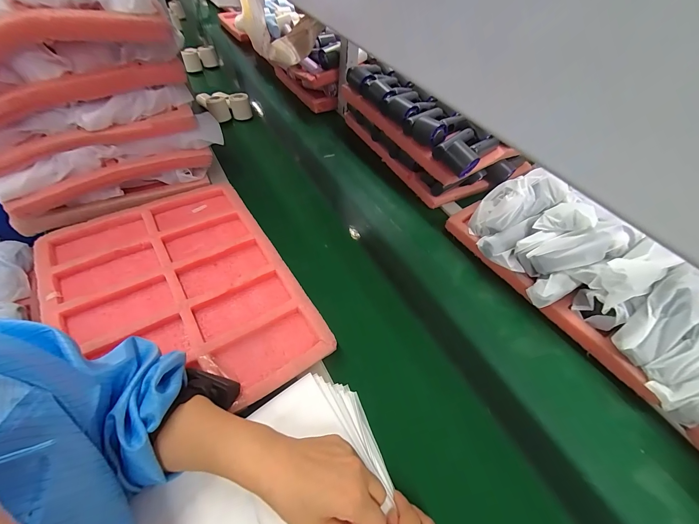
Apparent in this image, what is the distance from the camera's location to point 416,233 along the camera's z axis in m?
0.74

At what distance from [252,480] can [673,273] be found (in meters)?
0.65

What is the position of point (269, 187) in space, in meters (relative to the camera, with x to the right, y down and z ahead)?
(-0.199, -0.185, 0.742)

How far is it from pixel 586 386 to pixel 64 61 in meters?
0.99

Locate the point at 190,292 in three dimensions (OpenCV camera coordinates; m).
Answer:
(-0.256, 0.049, 0.478)

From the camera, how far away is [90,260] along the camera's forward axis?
486 mm

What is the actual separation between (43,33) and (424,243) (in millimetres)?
724

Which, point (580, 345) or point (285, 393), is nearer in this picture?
point (285, 393)

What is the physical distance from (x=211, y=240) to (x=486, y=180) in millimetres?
624

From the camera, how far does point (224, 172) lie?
0.69 metres

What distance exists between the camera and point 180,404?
0.31 metres

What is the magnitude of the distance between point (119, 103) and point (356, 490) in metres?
0.65

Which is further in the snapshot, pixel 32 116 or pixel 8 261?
pixel 8 261

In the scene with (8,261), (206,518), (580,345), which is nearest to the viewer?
(206,518)

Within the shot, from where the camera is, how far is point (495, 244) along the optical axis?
54.3cm

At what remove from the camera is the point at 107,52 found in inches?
17.84

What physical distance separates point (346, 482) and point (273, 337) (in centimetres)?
22.8

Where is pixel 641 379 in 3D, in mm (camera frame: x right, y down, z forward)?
(428, 173, 437)

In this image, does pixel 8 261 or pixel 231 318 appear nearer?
pixel 231 318

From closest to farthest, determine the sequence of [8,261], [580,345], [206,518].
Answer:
[206,518] → [580,345] → [8,261]

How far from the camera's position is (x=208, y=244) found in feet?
1.79

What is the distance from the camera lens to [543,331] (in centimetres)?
57.6

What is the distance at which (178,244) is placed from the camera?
21.43 inches
